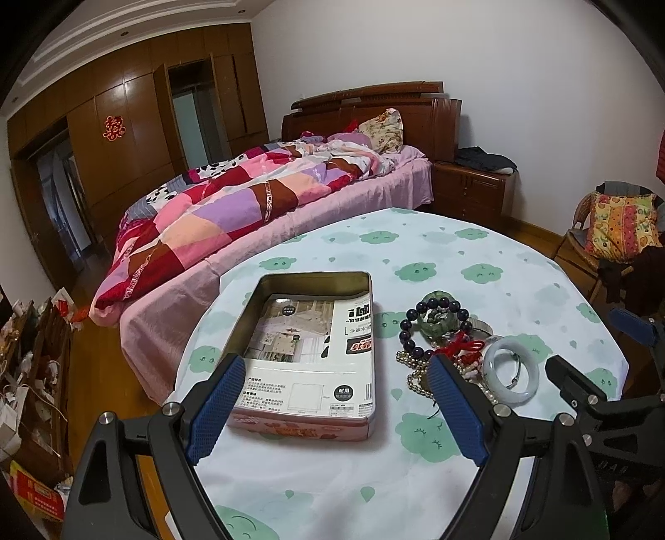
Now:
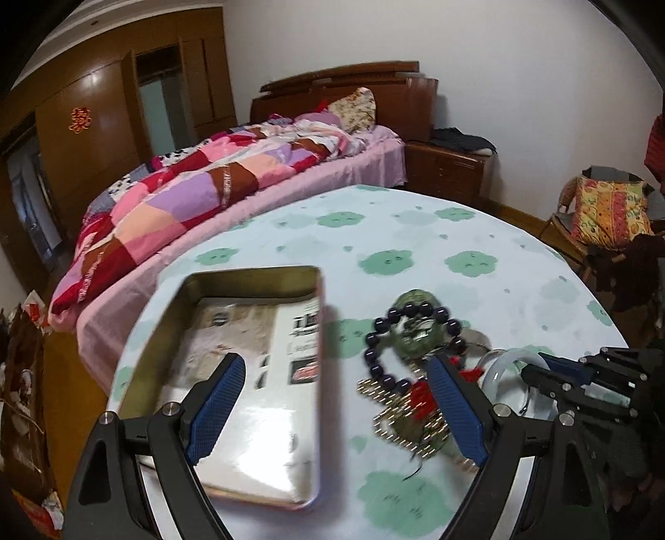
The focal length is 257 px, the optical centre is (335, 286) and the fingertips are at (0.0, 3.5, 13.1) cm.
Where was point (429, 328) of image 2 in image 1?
[445, 317]
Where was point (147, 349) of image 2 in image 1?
[234, 330]
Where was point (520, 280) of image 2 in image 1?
[520, 286]
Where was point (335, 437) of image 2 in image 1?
[380, 389]
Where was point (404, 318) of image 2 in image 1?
[428, 310]
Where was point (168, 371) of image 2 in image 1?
[246, 348]
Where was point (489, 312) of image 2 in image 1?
[493, 309]
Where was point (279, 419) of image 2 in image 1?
[338, 378]
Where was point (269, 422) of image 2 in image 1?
[331, 380]
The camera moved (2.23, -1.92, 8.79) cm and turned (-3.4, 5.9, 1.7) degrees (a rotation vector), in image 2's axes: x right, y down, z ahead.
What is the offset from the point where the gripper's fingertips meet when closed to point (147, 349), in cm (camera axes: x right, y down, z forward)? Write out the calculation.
Match in image 1: (234, 330)
Lens distortion: too large to triangulate
Depth ≈ 16.6 cm
Right of the camera ≈ -15.6 cm
Down from the camera ≈ 5.2 cm
Offset = (right, down, depth) - fingertips = (-15.6, 5.2, 16.6) - (0.0, 3.5, 13.1) = (-15.6, 1.7, 3.5) cm
Between the fingers? no
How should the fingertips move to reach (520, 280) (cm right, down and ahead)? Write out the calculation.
Match in image 1: (520, 286)
Lens distortion: too large to triangulate
Depth ≈ 24.7 cm
Right of the camera ≈ 22.0 cm
Down from the camera ≈ -0.7 cm
Offset = (right, down, depth) - fingertips = (22.0, -0.7, 24.7) - (0.0, 3.5, 13.1) = (22.0, -4.2, 11.6) cm
Between the fingers? no
